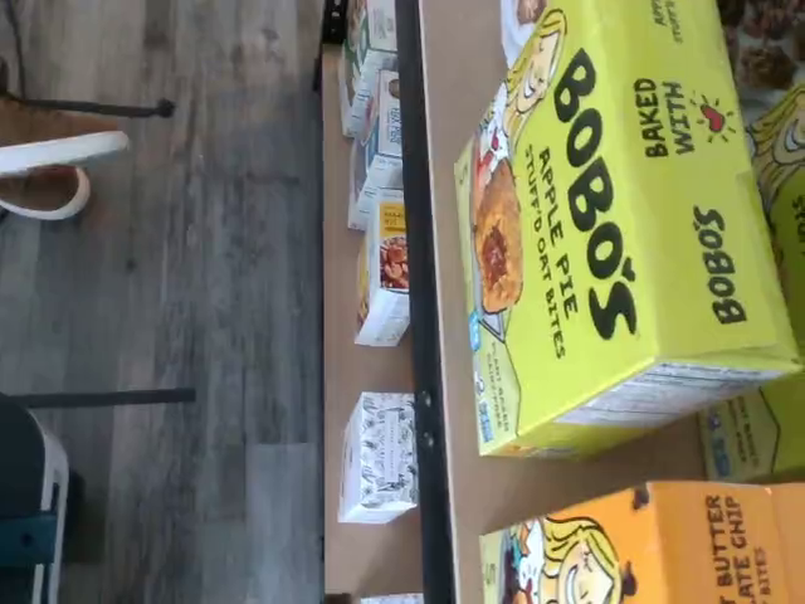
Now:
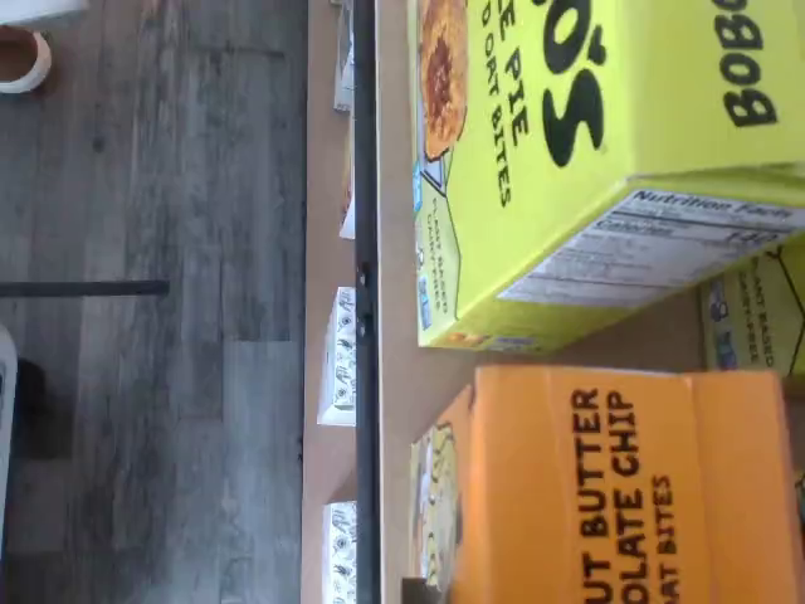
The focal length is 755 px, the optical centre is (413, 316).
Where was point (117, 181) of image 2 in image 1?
[148, 297]
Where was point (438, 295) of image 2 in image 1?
[499, 416]
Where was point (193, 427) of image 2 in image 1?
[217, 528]
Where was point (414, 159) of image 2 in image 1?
[470, 307]
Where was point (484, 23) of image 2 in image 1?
[536, 229]
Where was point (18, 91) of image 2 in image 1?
[60, 217]
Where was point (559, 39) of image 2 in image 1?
[599, 257]
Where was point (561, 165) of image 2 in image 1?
[605, 338]
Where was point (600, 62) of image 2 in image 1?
[631, 280]
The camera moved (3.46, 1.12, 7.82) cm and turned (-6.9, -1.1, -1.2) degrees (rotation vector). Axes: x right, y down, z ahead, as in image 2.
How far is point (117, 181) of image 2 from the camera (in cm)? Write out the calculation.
In image 1: (148, 297)
Lens distortion: small
Corrected for the turn = (148, 297) rotated by (6.9, 1.1, 1.2) degrees = (163, 200)
Parallax in x = 163 - 117 = 46 px
Pixels from centre = 163 - 413 = -250 px
Depth = (focal length * move right - pixels from centre * move ahead) / parallax = (755 * 3.46 - (-250) * 7.82) / 46 = (2612.3 - (-1955)) / 46 = 4567.3 / 46 = 99.3 cm
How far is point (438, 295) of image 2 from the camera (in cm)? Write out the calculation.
In image 1: (499, 416)
Lens distortion: small
Corrected for the turn = (499, 416) rotated by (6.9, 1.1, 1.2) degrees = (512, 327)
Parallax in x = 512 - 438 = 74 px
Pixels from centre = 512 - 413 = 99 px
Depth = (focal length * move right - pixels from centre * move ahead) / parallax = (755 * 3.46 - 99 * 7.82) / 74 = (2612.3 - 774.18) / 74 = 1838.12 / 74 = 24.8 cm
